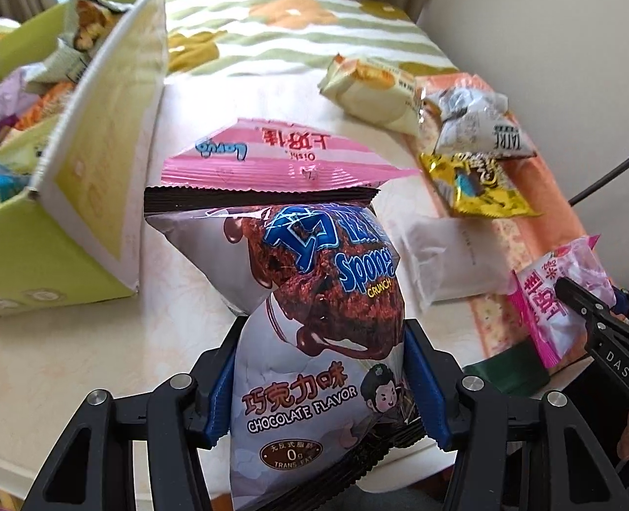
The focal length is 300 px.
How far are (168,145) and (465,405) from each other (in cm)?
30.7

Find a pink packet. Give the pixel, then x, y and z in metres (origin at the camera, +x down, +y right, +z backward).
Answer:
[279, 158], at (-0.040, -0.015, -0.122)

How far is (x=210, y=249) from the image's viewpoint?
0.331 ft

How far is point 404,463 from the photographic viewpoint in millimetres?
173

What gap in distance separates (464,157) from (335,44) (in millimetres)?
706

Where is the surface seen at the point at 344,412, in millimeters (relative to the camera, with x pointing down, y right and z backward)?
(47, 8, -81)

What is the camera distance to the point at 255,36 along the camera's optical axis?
0.685 m

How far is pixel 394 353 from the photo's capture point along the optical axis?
0.316 ft

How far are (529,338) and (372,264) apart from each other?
248 millimetres

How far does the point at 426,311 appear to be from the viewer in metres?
0.244

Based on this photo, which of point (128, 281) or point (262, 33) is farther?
point (262, 33)

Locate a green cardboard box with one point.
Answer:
(82,183)

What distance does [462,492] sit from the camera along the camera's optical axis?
0.040m

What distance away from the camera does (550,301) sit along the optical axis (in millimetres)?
184

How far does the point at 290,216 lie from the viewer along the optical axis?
102 mm

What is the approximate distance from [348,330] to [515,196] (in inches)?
9.42

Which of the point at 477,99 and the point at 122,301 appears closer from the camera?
the point at 122,301

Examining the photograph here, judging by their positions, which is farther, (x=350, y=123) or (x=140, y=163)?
(x=350, y=123)

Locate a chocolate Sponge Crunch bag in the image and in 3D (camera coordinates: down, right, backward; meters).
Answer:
(318,320), at (0.019, 0.001, -0.089)

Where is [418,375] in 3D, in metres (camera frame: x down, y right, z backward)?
(0.039, 0.033, -0.088)
